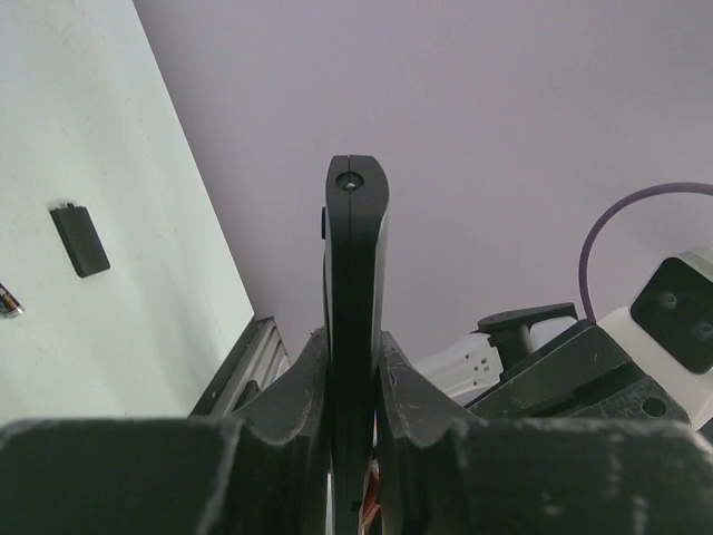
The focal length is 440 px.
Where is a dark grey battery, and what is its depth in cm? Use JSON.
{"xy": [72, 222], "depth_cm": 34.8}
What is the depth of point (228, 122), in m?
0.716
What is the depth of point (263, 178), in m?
0.742
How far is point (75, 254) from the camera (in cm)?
34.2
